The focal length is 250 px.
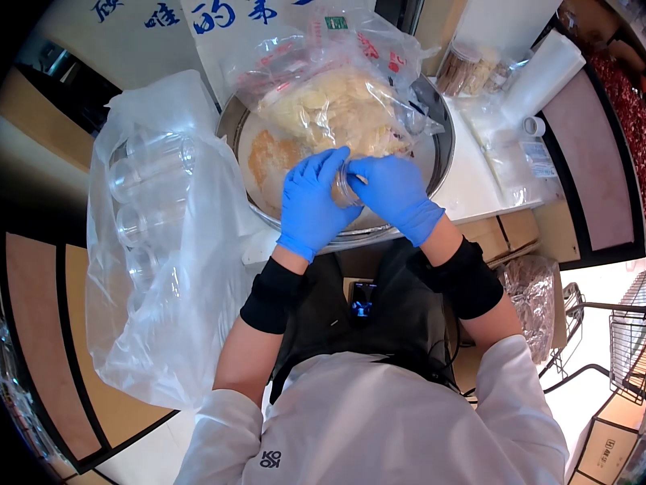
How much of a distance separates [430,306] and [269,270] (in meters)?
0.351

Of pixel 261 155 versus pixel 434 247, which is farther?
pixel 261 155

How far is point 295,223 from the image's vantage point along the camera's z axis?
0.321 m

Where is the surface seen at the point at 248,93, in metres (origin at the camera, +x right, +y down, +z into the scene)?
(-0.162, -0.309, 0.435)

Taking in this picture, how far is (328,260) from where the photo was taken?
615 mm

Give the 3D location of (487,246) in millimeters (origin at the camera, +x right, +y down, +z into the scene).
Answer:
(391, 11, 498)

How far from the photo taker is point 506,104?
0.454 m

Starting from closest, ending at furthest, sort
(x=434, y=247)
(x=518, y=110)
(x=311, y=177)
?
1. (x=434, y=247)
2. (x=311, y=177)
3. (x=518, y=110)

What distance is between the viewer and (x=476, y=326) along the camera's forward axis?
0.285 meters

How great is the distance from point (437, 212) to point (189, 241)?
0.318 m

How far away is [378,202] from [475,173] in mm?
321

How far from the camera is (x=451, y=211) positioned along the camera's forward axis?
0.436 meters

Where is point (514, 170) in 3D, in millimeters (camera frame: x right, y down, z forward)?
(442, -170, 432)

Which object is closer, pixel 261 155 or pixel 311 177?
pixel 311 177

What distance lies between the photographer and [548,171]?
0.429 meters

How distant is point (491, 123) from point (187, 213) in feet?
2.217

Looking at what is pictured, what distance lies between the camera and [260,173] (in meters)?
0.480

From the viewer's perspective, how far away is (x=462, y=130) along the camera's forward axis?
18.77 inches

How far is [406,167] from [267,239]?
0.280m

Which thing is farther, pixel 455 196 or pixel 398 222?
pixel 455 196

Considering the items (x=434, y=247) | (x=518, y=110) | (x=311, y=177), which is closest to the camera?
(x=434, y=247)

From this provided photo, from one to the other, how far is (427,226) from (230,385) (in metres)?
0.337

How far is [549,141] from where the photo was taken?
411 millimetres
